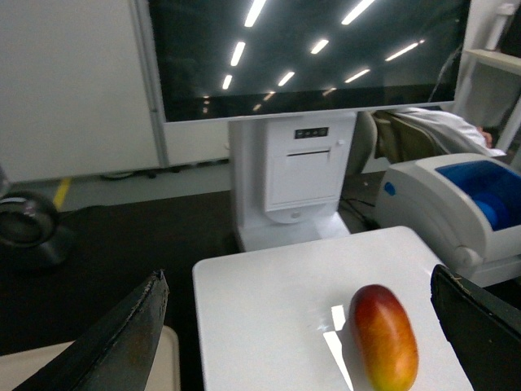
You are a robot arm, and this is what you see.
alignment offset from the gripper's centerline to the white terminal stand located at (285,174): 0.7 inches to the right; 5.3 inches down.
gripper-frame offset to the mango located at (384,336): 4.2 inches to the right; 8.2 inches down; 5.3 inches forward.
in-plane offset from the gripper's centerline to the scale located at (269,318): 0.3 inches to the left; 10.0 inches down.
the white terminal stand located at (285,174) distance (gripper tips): 14.7 inches.
